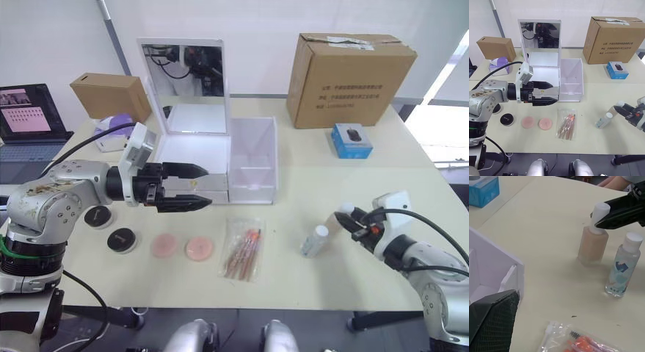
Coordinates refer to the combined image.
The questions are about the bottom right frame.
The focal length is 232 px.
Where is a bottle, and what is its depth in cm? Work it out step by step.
Location: (592, 238)
Edge pixels: (583, 231), (608, 236)
Size in the image = sqrt((608 - 583)^2 + (236 - 231)^2) = 25 px
True size ≈ 4.2 cm
Distance from the camera = focal length * true size / size in the image = 232 * 4.2 / 25 = 39.0 cm
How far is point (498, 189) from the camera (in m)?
0.56
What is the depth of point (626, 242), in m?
0.30
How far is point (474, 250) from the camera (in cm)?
26.6
